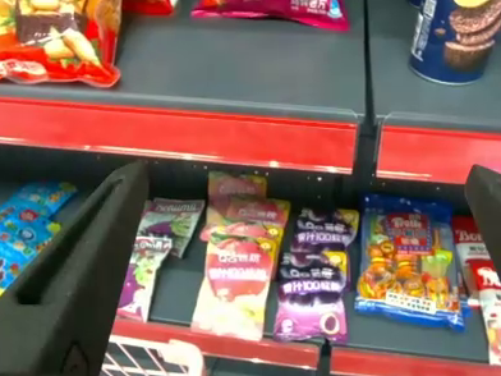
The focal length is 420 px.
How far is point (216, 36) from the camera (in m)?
0.438
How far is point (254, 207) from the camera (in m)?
0.754
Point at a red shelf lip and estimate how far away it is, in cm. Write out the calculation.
Position in the image: (152, 132)
Opposite edges: (110, 153), (114, 104)
Size in the image = sqrt((114 - 110)^2 + (153 - 104)^2) = 49 px
Actual size ≈ 4.1 cm
Distance = focal length * actual size / size in the image = 420 * 4.1 / 49 = 35.1 cm
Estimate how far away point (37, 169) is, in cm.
89.3
